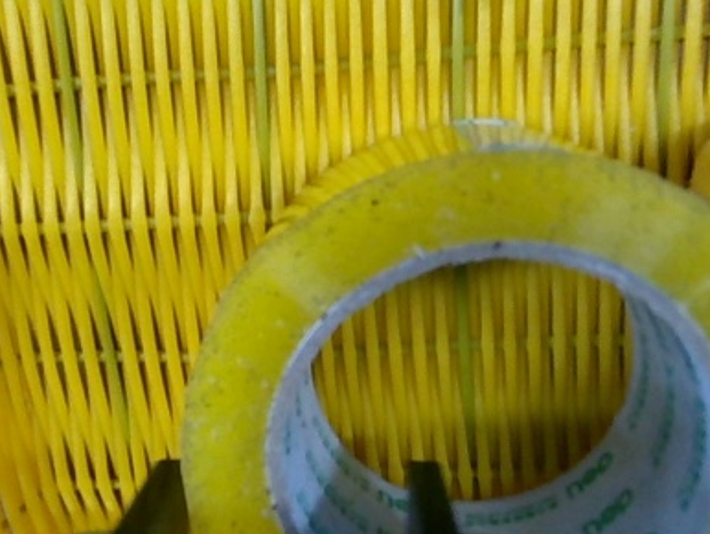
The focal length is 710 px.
Q1. Compute the depth of the tape located at <508, 407> in camera coordinates. Give it in cm. Just the number. If something is missing from the image, reply "absent".
A1. 17.5

Q2. Looking at this photo, what's the depth of pixel <468, 529> in cm? Just the number.
A2. 16.9

Q3. Is pixel <245, 361> more than 5 cm from where the picture was taken?
A3. Yes.

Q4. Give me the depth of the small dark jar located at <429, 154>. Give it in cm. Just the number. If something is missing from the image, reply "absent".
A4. absent

